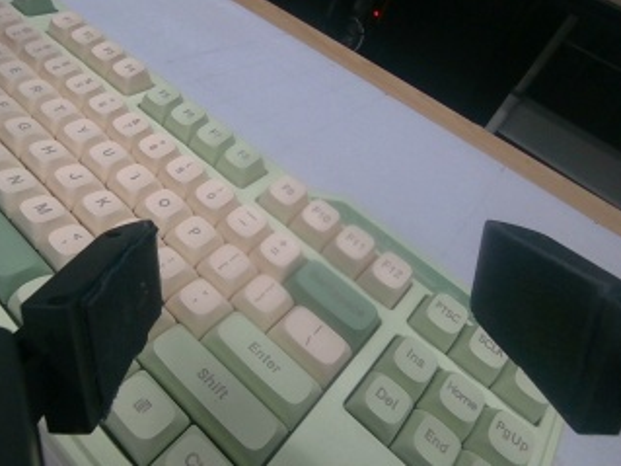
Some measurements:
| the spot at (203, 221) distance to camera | 0.169 m |
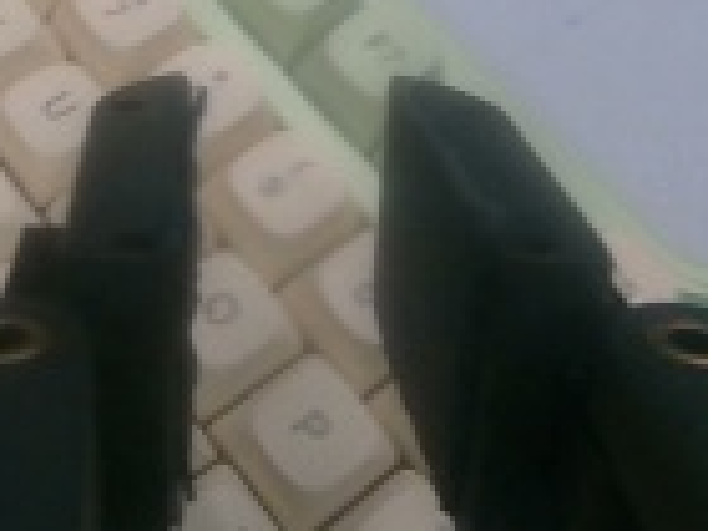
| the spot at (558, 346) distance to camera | 0.080 m |
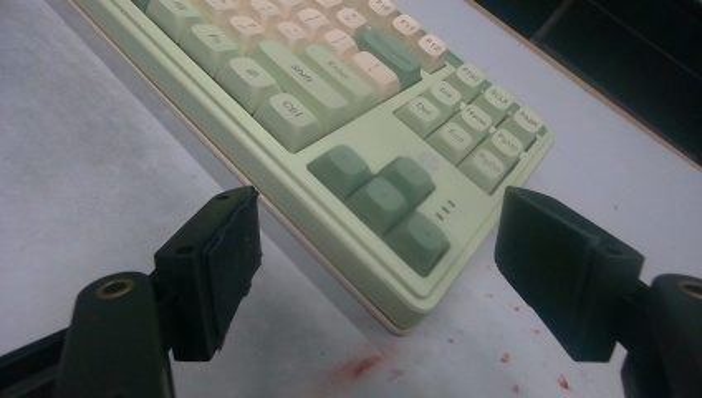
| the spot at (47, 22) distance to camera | 0.157 m |
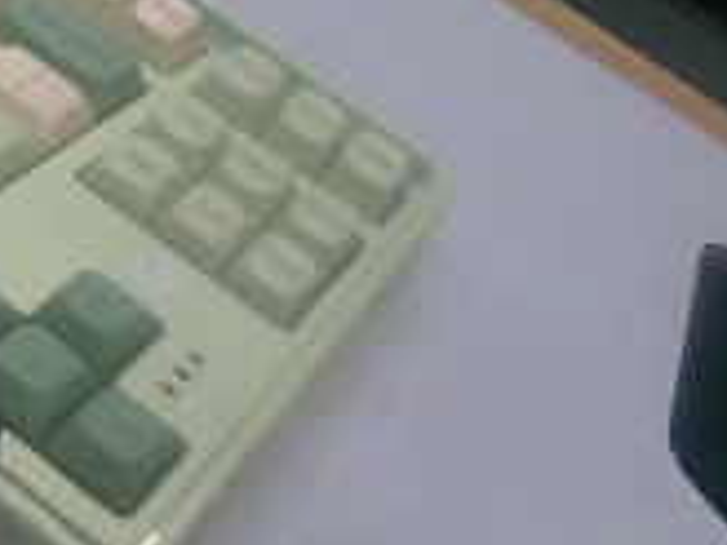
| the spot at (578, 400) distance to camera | 0.275 m |
